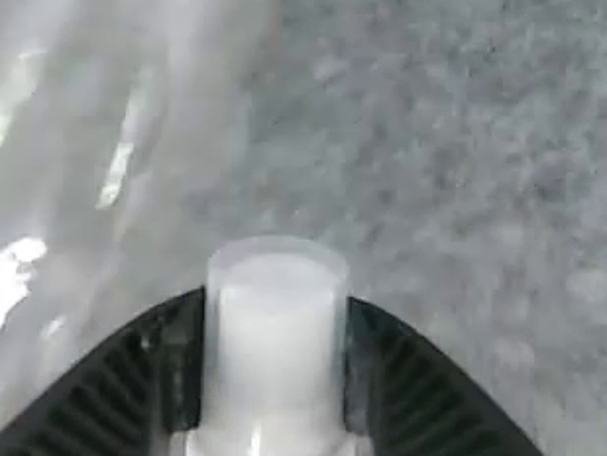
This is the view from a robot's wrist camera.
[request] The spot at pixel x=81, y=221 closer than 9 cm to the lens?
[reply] no
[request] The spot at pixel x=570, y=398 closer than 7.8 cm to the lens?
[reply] no
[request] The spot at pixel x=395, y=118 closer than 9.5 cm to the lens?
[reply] no
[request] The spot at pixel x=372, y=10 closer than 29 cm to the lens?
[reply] yes
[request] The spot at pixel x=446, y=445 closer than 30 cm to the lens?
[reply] yes
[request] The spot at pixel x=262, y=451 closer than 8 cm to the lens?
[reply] no
